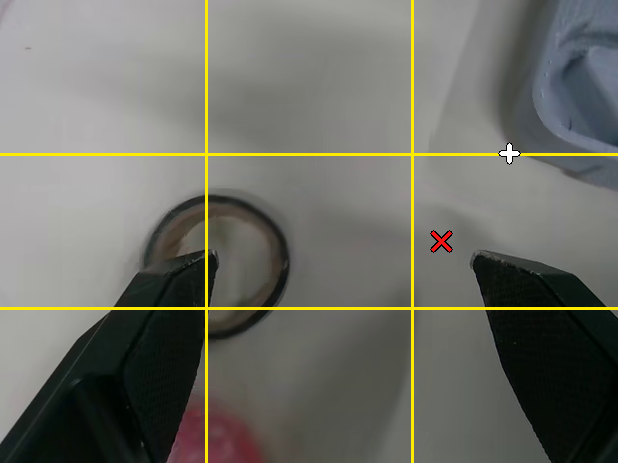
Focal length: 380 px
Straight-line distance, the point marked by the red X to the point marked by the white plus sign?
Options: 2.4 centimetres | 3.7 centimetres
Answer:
3.7 centimetres
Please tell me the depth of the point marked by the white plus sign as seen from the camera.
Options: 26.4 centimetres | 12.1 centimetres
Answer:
12.1 centimetres
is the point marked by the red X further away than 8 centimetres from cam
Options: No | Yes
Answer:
Yes
